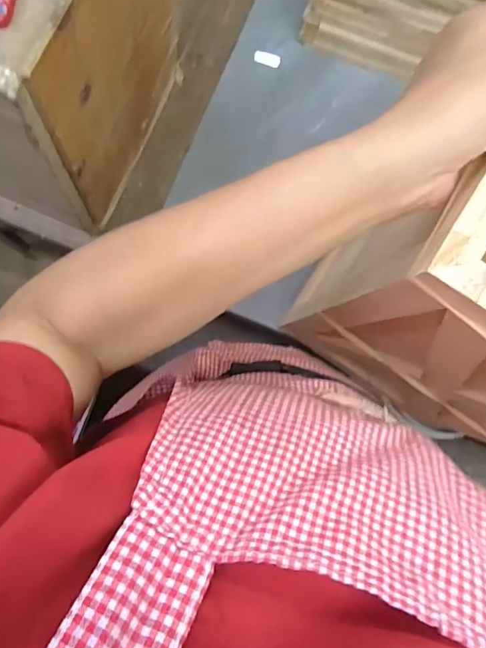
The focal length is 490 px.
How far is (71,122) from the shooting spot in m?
0.436

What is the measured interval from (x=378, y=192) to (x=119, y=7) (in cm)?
34.5

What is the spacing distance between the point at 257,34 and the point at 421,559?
0.757 metres

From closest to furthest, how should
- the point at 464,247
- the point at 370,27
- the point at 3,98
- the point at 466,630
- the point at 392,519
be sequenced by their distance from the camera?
the point at 466,630 < the point at 392,519 < the point at 464,247 < the point at 3,98 < the point at 370,27

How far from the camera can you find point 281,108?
73.1 cm

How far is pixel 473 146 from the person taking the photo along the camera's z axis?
242 millimetres

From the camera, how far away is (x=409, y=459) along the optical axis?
0.248 m

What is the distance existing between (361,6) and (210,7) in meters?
0.232

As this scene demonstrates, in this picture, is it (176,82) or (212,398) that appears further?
(176,82)

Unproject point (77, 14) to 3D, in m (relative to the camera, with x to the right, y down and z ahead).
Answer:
(-0.133, -0.249, 0.356)

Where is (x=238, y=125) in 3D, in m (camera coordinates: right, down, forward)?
(-0.011, -0.305, 0.724)

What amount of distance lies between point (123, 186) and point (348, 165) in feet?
1.753

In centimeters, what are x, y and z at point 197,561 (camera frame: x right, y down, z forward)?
(-1.7, 7.9, 17.4)

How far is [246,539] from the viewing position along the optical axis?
0.606ft

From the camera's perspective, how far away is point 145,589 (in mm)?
160

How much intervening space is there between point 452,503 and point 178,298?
157 millimetres

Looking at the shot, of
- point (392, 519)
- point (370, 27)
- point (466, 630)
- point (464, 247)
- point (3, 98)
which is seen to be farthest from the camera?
point (370, 27)

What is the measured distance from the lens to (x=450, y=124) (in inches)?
9.22

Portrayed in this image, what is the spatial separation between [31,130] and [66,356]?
23.8 centimetres

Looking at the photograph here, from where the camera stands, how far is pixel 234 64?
723 millimetres

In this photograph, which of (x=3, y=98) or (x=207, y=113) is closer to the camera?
(x=3, y=98)

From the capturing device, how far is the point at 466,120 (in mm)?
234

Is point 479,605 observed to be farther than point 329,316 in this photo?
No
